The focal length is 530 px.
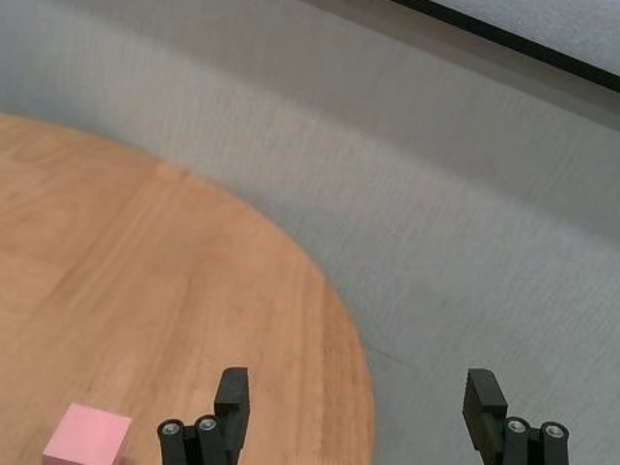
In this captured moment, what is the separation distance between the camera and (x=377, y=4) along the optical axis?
482mm

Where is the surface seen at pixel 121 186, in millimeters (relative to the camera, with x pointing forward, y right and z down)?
(521, -183, -45)

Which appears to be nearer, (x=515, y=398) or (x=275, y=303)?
(x=275, y=303)

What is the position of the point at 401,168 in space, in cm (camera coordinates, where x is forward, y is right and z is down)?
(53.0, 9.1, -6.4)

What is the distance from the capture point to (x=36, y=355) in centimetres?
31.4

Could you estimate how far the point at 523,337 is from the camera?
1.834 feet

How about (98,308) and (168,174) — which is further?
(168,174)

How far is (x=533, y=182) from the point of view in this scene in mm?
498

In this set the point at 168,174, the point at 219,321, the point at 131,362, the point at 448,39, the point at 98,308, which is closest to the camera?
the point at 131,362

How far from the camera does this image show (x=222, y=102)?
559 mm

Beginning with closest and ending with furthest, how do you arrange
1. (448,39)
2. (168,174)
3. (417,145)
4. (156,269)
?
(156,269) < (448,39) < (417,145) < (168,174)

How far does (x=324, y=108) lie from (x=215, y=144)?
129 mm

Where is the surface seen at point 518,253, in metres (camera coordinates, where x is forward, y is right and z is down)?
(0.527, 0.210, 0.021)

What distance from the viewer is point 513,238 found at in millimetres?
523

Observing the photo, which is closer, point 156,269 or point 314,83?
point 156,269

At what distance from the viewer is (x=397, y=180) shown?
0.536 meters

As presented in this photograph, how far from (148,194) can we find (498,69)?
347mm

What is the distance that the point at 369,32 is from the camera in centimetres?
49.3

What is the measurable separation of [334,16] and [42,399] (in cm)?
39.6

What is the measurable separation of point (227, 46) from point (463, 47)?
0.229 m

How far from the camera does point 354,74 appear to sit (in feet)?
1.673

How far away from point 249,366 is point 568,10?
0.375 metres

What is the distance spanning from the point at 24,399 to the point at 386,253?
1.228 feet
